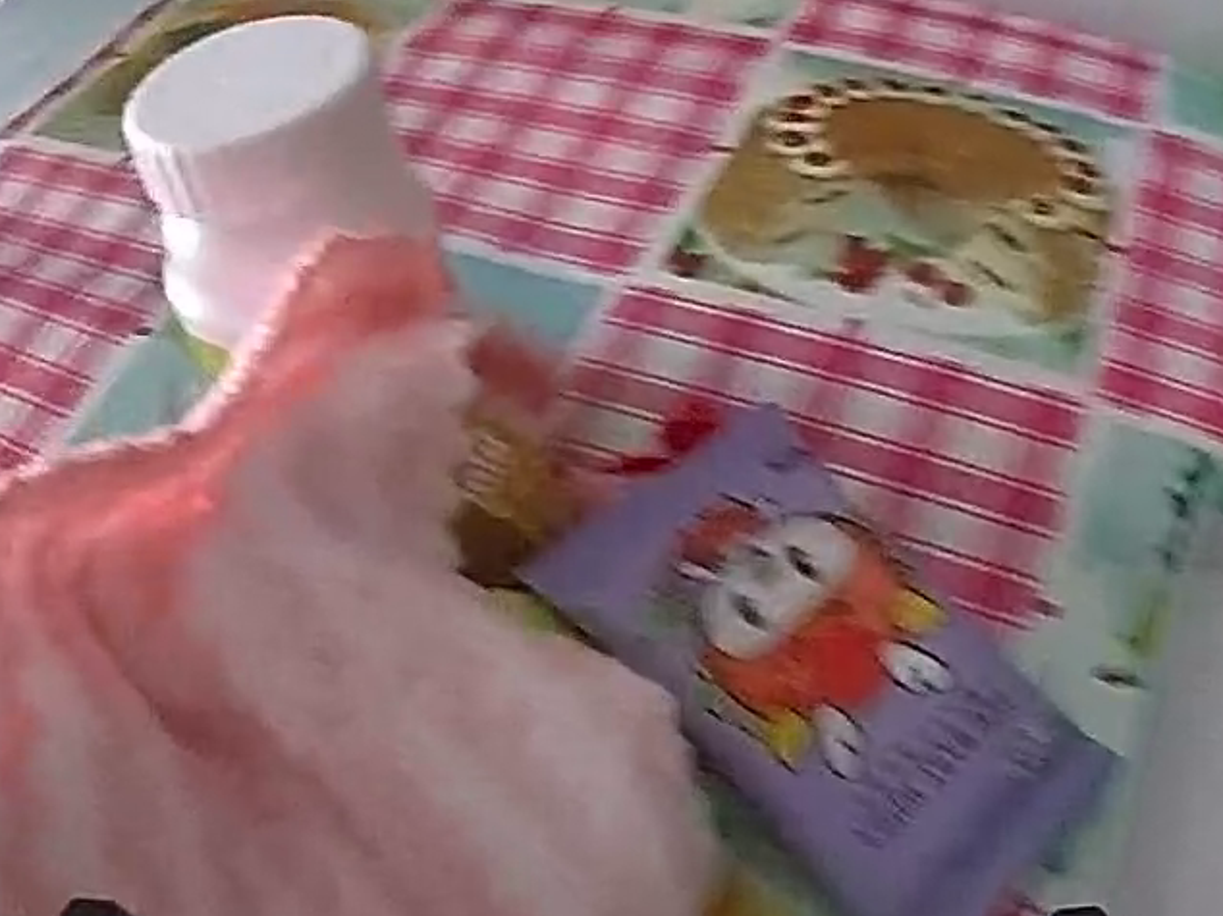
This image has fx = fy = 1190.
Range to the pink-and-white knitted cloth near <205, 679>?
17.3 cm.
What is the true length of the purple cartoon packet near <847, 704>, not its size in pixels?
10.5 cm.
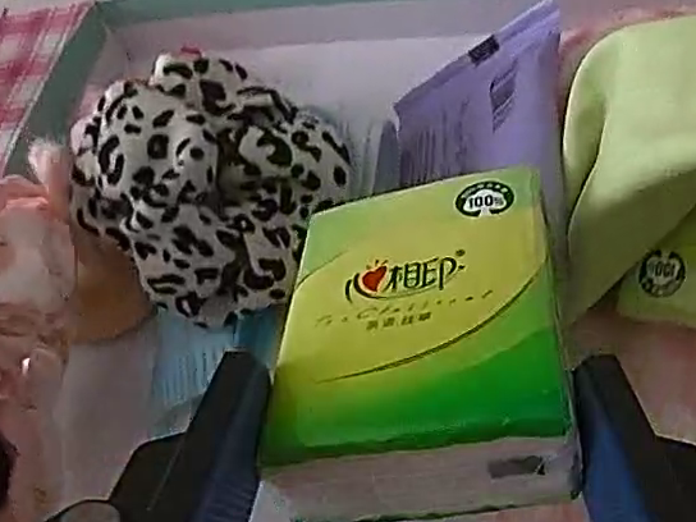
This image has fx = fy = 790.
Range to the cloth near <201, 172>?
17.7 cm.
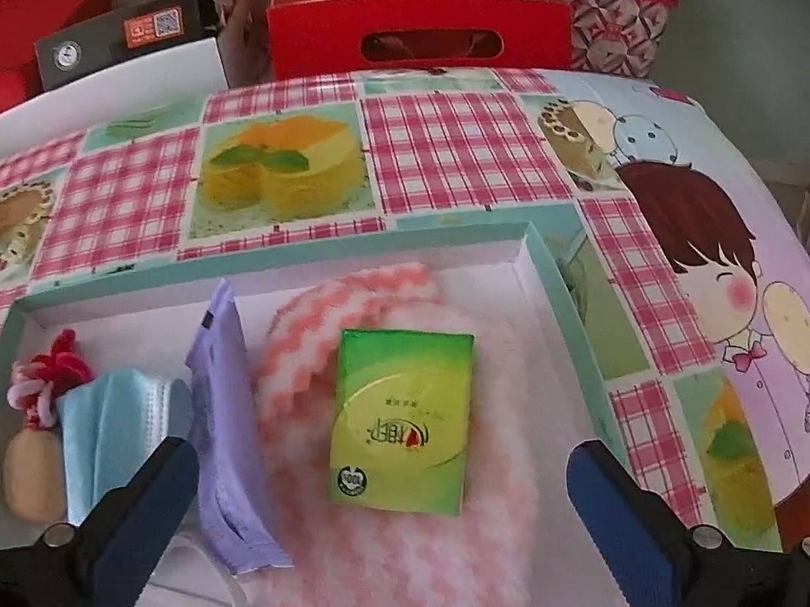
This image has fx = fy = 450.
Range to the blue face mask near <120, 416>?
16.6 cm.
